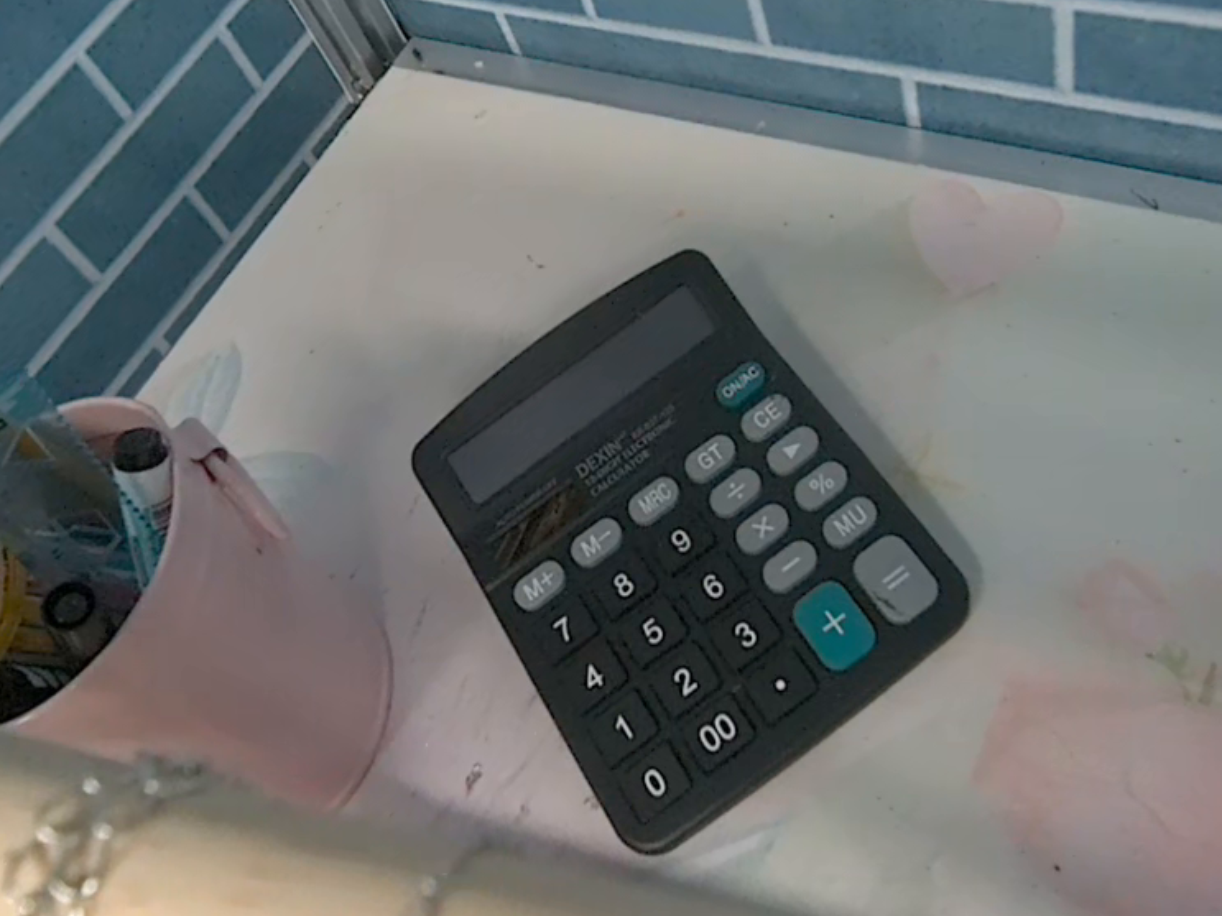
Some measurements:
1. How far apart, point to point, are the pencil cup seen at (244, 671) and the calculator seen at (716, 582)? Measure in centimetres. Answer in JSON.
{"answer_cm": 13.5}
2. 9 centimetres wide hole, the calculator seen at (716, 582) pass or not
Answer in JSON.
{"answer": false}
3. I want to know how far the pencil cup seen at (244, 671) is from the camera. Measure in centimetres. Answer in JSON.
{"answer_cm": 29.9}
